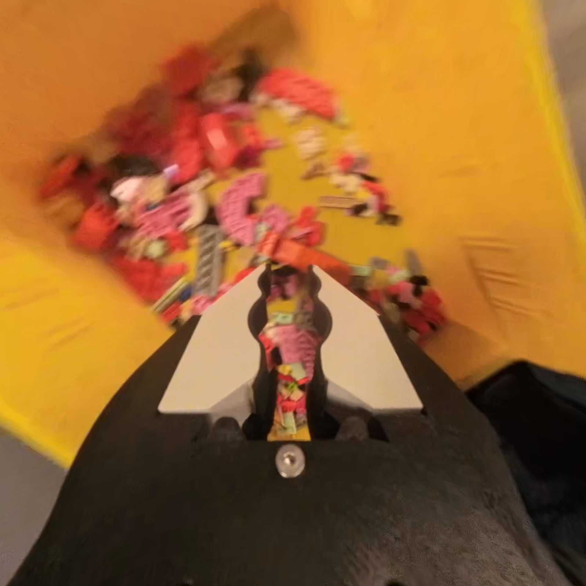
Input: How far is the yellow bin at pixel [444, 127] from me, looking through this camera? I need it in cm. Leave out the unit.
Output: 11.1
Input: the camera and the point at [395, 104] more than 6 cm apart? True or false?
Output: True.
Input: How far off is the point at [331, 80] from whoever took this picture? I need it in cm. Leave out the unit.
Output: 15.2
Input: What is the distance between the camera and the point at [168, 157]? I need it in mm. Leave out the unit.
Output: 149
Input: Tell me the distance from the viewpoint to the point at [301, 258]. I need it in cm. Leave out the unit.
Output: 17.1
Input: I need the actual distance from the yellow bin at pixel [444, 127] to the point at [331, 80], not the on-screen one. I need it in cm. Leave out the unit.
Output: 8.2
